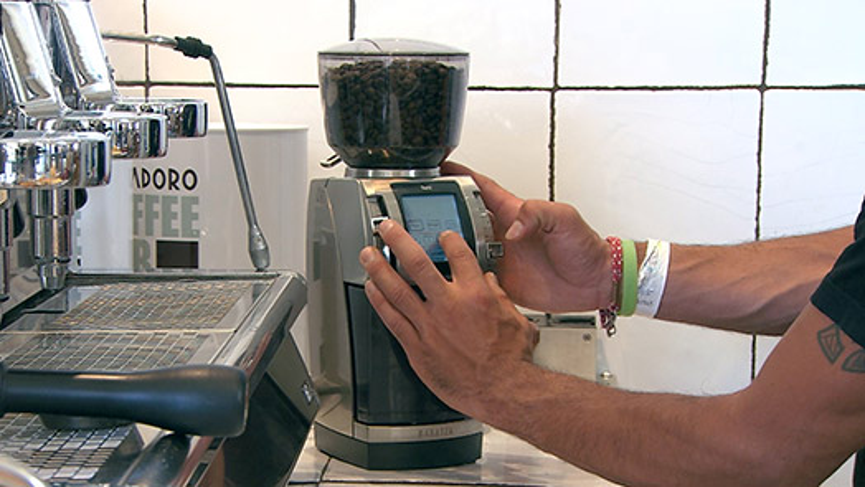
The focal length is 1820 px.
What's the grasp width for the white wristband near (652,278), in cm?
about 2.3 centimetres
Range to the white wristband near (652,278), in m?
about 1.539 metres
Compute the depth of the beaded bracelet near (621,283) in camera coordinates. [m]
about 1.544 metres
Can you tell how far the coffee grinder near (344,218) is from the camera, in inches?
about 57.8 inches
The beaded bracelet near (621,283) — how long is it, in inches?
about 3.2 inches
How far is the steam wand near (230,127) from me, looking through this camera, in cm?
about 145.4 centimetres
